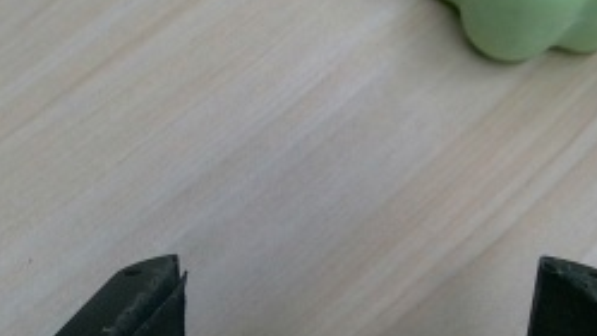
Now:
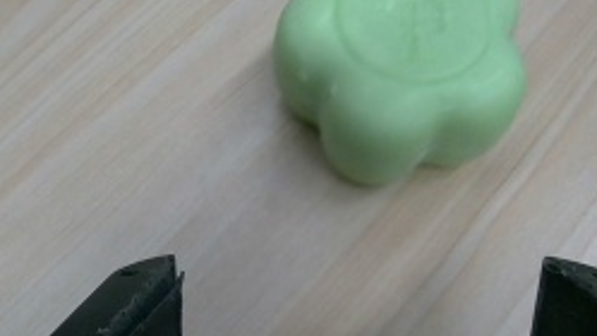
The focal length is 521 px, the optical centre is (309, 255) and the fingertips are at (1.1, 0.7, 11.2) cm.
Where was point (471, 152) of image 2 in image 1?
out of view
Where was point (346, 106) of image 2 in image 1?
out of view
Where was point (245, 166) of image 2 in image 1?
[379, 37]
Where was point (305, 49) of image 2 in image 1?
out of view
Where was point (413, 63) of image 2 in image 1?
out of view
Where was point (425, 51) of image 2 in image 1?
out of view
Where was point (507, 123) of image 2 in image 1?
out of view
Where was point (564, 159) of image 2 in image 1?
out of view
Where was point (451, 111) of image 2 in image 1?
out of view
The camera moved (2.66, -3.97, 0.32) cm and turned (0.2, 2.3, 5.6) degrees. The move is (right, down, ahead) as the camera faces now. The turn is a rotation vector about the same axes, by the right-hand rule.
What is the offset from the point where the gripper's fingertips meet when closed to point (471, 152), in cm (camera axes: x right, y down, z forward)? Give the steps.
Same point in image 1: out of view, so can't triangulate
Depth by eye ≈ 13.5 cm
Right of the camera = (x − centre x) × depth ÷ focal length = (471 − 309) × 13.5 ÷ 521 = 4.2 cm
Down from the camera = (y − centre y) × depth ÷ focal length = (152 − 255) × 13.5 ÷ 521 = -2.7 cm
Offset = (right, down, depth) − fingertips = (4.2, -2.7, 13.5) − (1.1, 0.7, 11.2) = (3.1, -3.4, 2.3) cm
Between the fingers? no
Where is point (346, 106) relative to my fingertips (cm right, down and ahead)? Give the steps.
Same point in image 1: out of view, so can't triangulate
Depth by eye ≈ 12.1 cm
Right of the camera = (x − centre x) × depth ÷ focal length = (346 − 309) × 12.1 ÷ 521 = 0.9 cm
Down from the camera = (y − centre y) × depth ÷ focal length = (106 − 255) × 12.1 ÷ 521 = -3.5 cm
Offset = (right, down, depth) − fingertips = (0.9, -3.5, 12.1) − (1.1, 0.7, 11.2) = (-0.2, -4.2, 0.9) cm
Between the fingers? no
